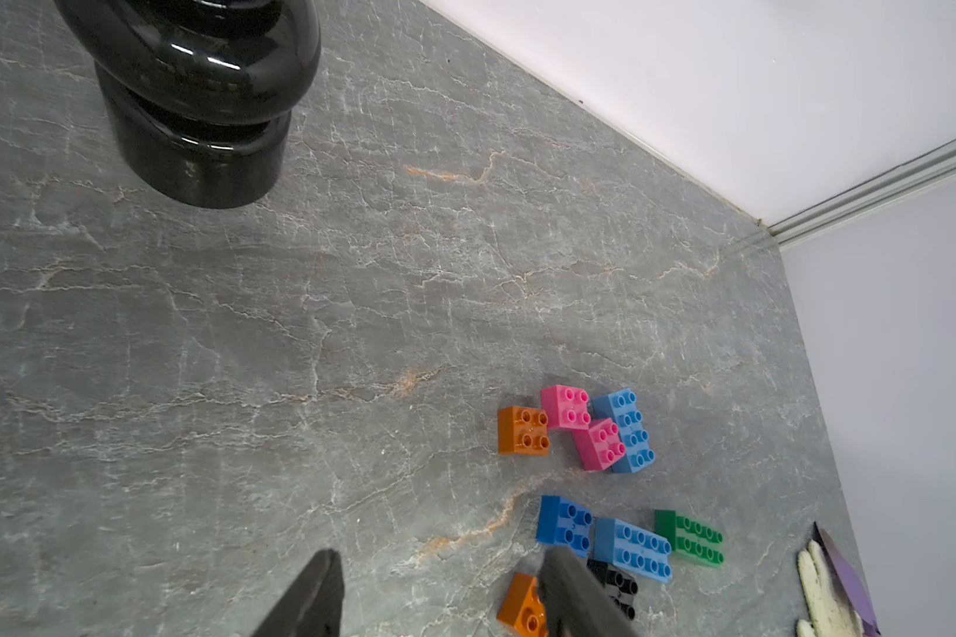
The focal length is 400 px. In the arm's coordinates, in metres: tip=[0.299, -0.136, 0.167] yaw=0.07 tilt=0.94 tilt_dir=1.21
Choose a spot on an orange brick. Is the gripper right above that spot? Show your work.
Orange brick: pixel (522, 616)
Going straight down, the gripper lands at: (299, 533)
Error right in the picture ≈ 0.139 m
Error up in the picture ≈ -0.048 m
Picture right, in the arm's axes = (cos(yaw), sin(yaw)) = (cos(0.07), sin(0.07)) = (0.998, 0.070)
Picture up, in the arm's axes = (-sin(yaw), cos(yaw)) = (-0.070, 0.998)
Move = error right × picture right + error up × picture up = 0.139 × (0.998, 0.070) + (-0.048) × (-0.070, 0.998) = (0.142, -0.038) m
Target = tip + move = (0.299, -0.136) + (0.142, -0.038) = (0.441, -0.174) m
Distance to move = √(0.142² + (-0.038)²) = 0.147 m
Lined up (within 0.02 m)? 0.147 ≥ 0.02, so no
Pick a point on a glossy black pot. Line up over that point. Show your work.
Glossy black pot: pixel (206, 69)
Going straight down, the gripper lands at: (299, 533)
Error right in the picture ≈ -0.079 m
Error up in the picture ≈ 0.175 m
Picture right, in the arm's axes = (cos(yaw), sin(yaw)) = (cos(0.07), sin(0.07)) = (0.998, 0.070)
Picture up, in the arm's axes = (-sin(yaw), cos(yaw)) = (-0.070, 0.998)
Move = error right × picture right + error up × picture up = -0.079 × (0.998, 0.070) + 0.175 × (-0.070, 0.998) = (-0.091, 0.169) m
Target = tip + move = (0.299, -0.136) + (-0.091, 0.169) = (0.208, 0.033) m
Distance to move = √((-0.091)² + 0.169²) = 0.192 m
Lined up already (within 0.02 m)? 0.192 ≥ 0.02, so no
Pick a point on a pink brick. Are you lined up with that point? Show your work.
Pink brick: pixel (561, 399)
Going straight down, the gripper lands at: (299, 533)
Error right in the picture ≈ 0.188 m
Error up in the picture ≈ 0.088 m
Picture right, in the arm's axes = (cos(yaw), sin(yaw)) = (cos(0.07), sin(0.07)) = (0.998, 0.070)
Picture up, in the arm's axes = (-sin(yaw), cos(yaw)) = (-0.070, 0.998)
Move = error right × picture right + error up × picture up = 0.188 × (0.998, 0.070) + 0.088 × (-0.070, 0.998) = (0.181, 0.101) m
Target = tip + move = (0.299, -0.136) + (0.181, 0.101) = (0.480, -0.035) m
Distance to move = √(0.181² + 0.101²) = 0.207 m
Lined up (within 0.02 m)? 0.207 ≥ 0.02, so no
